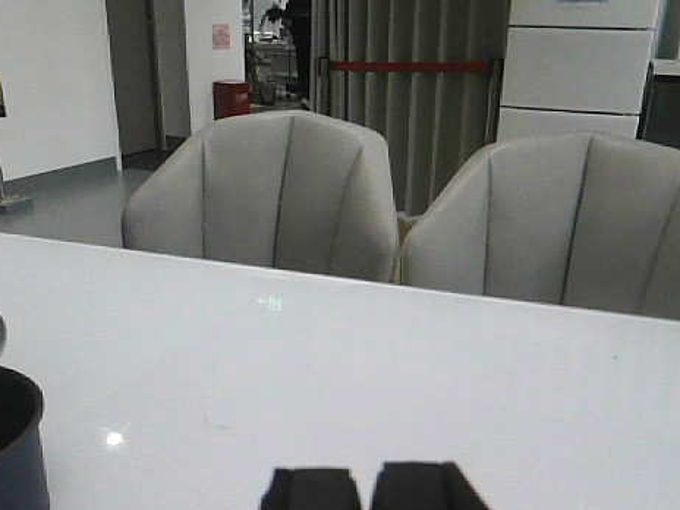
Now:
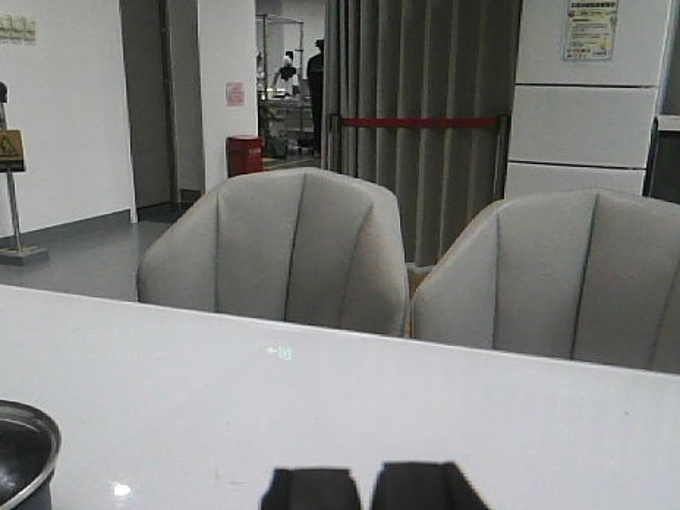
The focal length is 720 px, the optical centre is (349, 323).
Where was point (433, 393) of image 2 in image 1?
[423, 339]
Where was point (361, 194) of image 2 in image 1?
[350, 137]
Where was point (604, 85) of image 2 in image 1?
[599, 27]
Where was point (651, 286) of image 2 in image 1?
[643, 231]
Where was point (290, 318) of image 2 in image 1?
[279, 264]
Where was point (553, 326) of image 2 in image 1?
[543, 270]
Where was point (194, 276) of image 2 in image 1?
[180, 221]
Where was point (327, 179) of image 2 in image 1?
[315, 122]
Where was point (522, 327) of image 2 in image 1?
[513, 274]
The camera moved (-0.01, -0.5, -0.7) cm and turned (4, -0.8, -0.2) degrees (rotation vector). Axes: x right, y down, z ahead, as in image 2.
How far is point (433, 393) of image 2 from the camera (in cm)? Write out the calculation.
Same point in image 1: (423, 339)
Lens distortion: small
With the camera's turn undone = (423, 339) rotated by (-4, 0.8, 0.2) degrees = (433, 390)
Parallax in y = 390 - 393 = -3 px, too small to triangulate
Depth ≈ 77.6 cm
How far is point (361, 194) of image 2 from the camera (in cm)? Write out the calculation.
Same point in image 1: (350, 137)
Lens distortion: small
With the camera's turn undone = (350, 137) rotated by (-4, 0.8, 0.2) degrees = (361, 190)
Parallax in y = 190 - 194 = -4 px, too small to triangulate
Depth ≈ 125.5 cm
